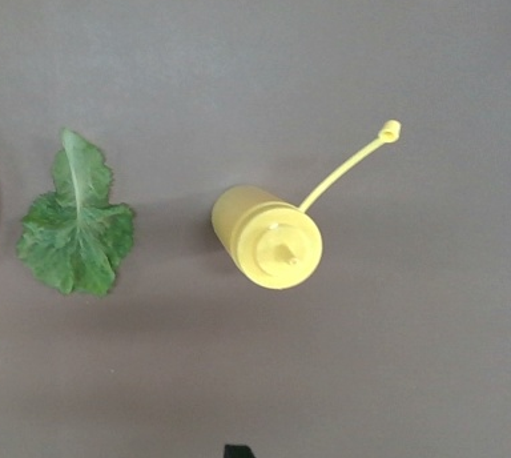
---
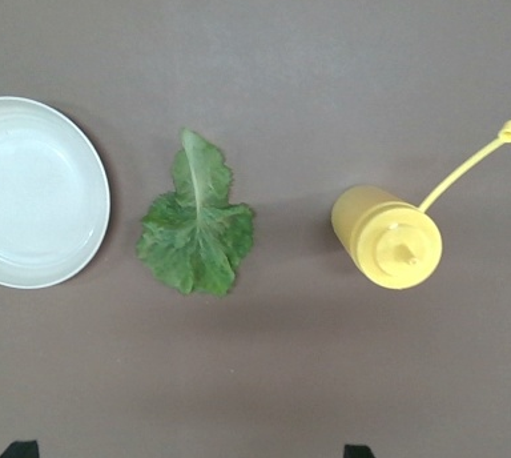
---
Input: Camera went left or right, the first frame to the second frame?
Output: left
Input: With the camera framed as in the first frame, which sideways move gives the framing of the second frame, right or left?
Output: left
